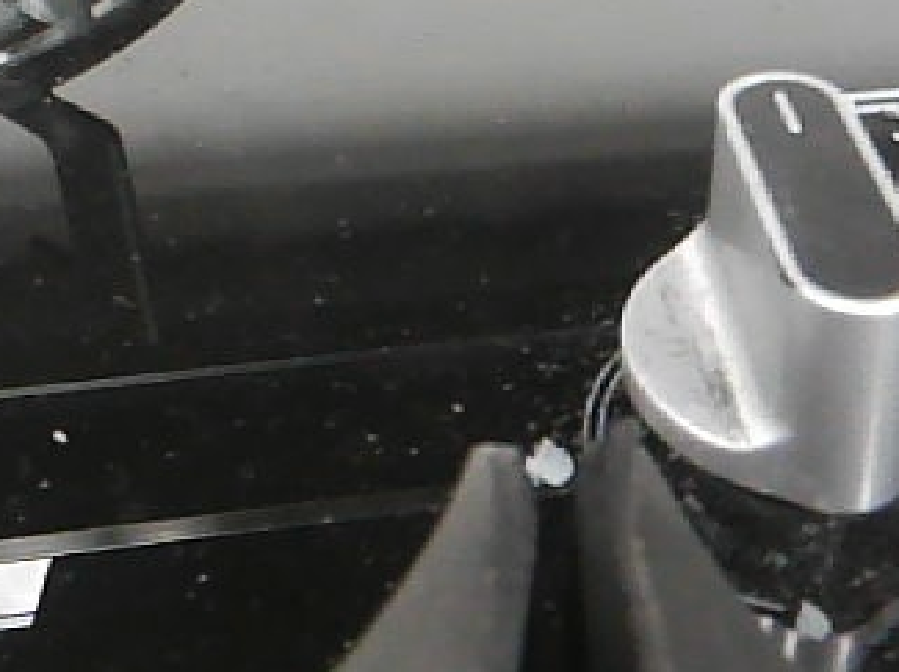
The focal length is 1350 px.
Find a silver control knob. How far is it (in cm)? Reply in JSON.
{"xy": [806, 363], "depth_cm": 13.7}
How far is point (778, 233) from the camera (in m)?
0.139
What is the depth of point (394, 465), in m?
0.167
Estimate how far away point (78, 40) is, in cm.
25.3
